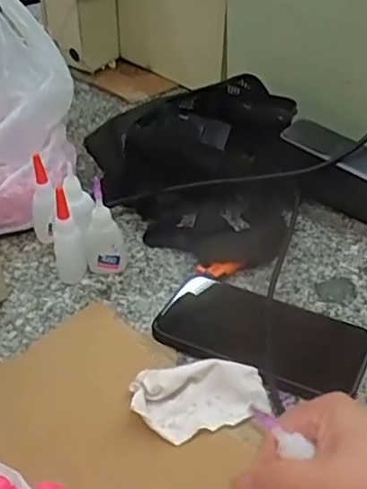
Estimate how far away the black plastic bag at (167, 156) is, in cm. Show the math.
Edge pixels: (85, 149), (282, 149)
True span ≈ 20.9 cm
Apparent span = 282 - 85 = 197 px
Focal length ≈ 610 px
Depth = focal length × true span / apparent span = 610 × 20.9 / 197 = 64.7 cm
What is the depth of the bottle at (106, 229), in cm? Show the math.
Edge pixels: (95, 177), (110, 273)
True span ≈ 8.6 cm
Apparent span = √((110 - 95)² + (273 - 177)²) = 97 px
Depth = focal length × true span / apparent span = 610 × 8.6 / 97 = 54.1 cm
